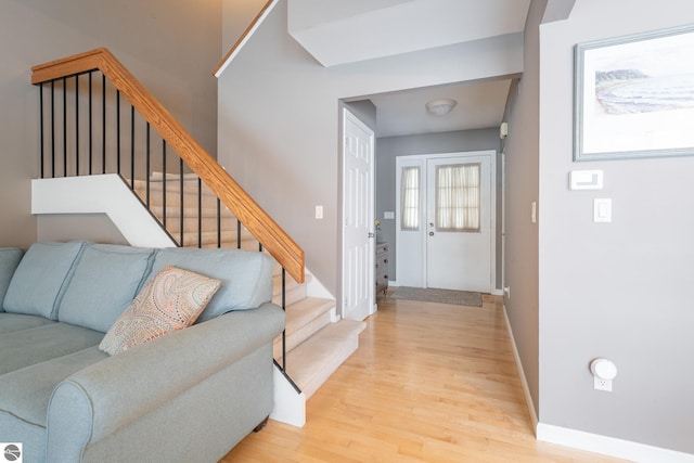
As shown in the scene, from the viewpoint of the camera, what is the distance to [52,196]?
2488 mm

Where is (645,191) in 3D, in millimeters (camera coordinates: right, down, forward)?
(1340, -180, 1492)

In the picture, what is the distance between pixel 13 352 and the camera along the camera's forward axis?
1404 mm

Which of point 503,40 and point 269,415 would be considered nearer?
point 269,415

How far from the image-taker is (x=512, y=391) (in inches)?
83.6

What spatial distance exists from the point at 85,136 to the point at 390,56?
2.66 m

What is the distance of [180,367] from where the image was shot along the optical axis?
109cm

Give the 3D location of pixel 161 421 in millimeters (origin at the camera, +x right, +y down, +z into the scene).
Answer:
(-618, 631, 1105)

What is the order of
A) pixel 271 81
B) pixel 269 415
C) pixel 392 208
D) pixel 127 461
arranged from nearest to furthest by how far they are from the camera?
pixel 127 461 < pixel 269 415 < pixel 271 81 < pixel 392 208

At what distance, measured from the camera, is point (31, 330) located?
1.68 meters

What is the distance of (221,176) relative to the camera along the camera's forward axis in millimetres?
1817

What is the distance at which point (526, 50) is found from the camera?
85.6 inches

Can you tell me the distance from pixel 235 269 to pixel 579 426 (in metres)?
1.82

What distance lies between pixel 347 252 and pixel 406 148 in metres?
2.88

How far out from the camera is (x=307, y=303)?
282 cm

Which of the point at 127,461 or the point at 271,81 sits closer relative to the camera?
the point at 127,461

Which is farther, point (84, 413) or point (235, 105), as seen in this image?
point (235, 105)

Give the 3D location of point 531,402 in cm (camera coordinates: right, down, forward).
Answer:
(103, 96, 186)

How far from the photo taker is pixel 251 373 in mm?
1545

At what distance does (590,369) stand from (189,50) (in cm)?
467

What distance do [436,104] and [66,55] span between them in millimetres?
3429

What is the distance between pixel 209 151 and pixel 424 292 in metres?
3.57

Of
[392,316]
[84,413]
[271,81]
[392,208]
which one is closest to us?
[84,413]
